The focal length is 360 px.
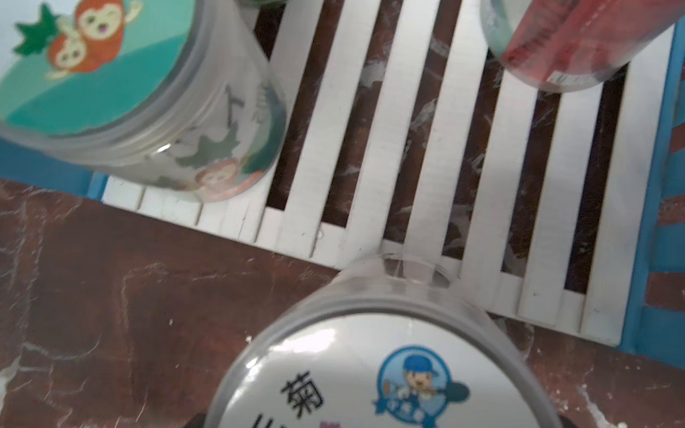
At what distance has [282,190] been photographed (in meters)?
0.205

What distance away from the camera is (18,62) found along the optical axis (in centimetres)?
11.5

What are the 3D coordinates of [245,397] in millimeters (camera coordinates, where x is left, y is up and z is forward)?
(21, -37, 79)

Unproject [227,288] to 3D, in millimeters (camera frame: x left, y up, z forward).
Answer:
(63, -39, 206)

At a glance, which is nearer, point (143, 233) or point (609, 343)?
point (609, 343)

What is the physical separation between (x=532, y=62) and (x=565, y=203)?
0.220ft

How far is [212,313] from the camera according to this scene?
0.674 ft

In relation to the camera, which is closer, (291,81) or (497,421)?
(497,421)

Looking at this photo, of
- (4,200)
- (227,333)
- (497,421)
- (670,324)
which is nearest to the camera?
(497,421)

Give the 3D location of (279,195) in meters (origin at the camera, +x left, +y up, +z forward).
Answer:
(0.034, 0.009, 0.204)

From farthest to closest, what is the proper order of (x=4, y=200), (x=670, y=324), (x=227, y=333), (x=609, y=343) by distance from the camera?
(x=4, y=200)
(x=227, y=333)
(x=609, y=343)
(x=670, y=324)

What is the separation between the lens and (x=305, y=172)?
0.625 ft

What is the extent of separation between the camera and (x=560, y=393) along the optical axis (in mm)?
178

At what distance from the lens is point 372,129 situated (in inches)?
7.45

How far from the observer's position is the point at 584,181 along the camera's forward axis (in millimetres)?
172

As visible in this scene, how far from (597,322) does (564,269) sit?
2.8 cm

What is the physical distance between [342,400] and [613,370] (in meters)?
0.180

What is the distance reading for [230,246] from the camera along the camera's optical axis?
209 millimetres

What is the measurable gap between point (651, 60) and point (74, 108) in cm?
25.1

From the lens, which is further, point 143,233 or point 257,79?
point 143,233

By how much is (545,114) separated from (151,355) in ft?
0.831

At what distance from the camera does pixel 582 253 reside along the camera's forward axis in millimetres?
184

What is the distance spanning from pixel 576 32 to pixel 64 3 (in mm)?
180
